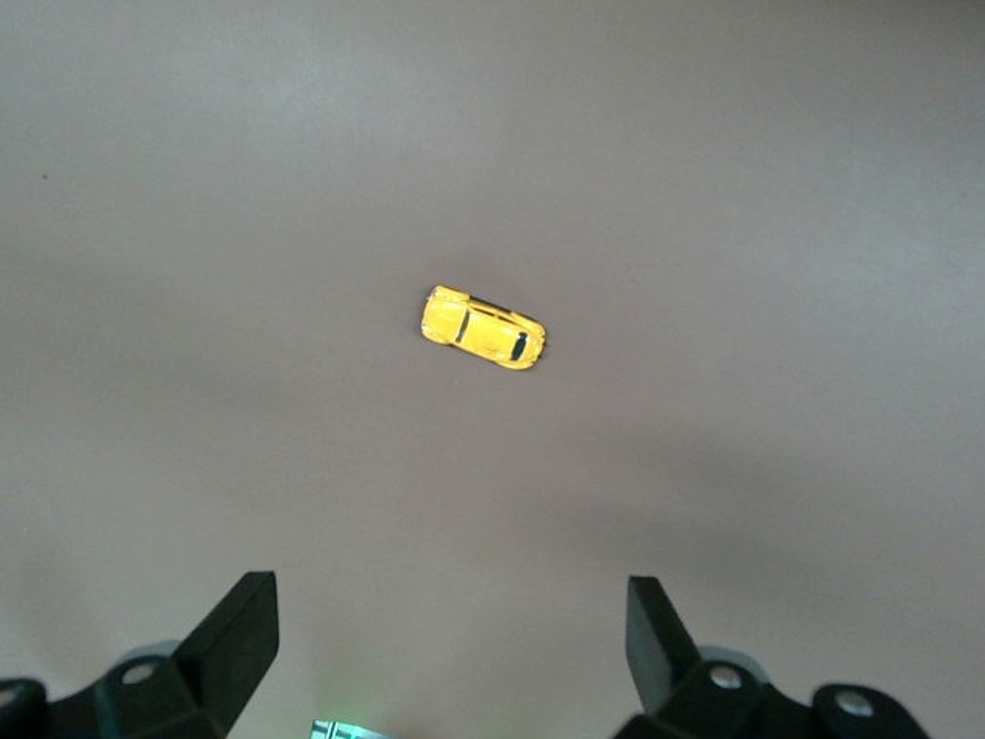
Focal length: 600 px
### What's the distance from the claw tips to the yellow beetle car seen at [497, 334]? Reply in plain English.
The straight-line distance between the gripper tips and the yellow beetle car seen at [497, 334] is 349 millimetres.

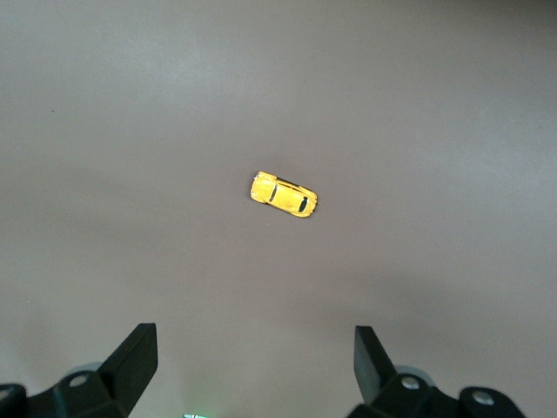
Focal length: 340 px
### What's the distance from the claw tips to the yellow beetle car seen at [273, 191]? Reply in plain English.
The straight-line distance between the gripper tips and the yellow beetle car seen at [273, 191] is 379 millimetres.

